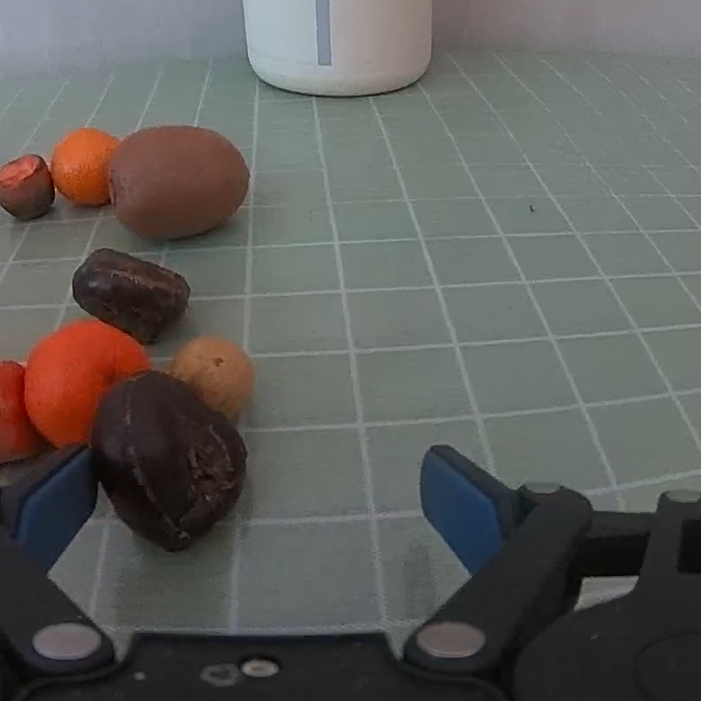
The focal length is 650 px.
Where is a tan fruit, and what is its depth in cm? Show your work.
Location: (215, 377)
Endpoints: (184, 343), (252, 397)
Apparent size = √((252 - 184)² + (397 - 343)²) = 87 px
True size ≈ 2.6 cm
Distance = focal length · true size / apparent size = 650 · 2.6 / 87 = 19.4 cm
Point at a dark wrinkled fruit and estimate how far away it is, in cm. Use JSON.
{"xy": [171, 460], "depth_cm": 14.7}
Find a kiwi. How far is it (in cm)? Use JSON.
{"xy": [177, 182], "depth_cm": 26.2}
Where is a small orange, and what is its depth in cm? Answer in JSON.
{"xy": [81, 164], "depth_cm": 29.8}
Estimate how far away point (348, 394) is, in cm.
20.7
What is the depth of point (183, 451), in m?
0.149
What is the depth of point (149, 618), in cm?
14.9
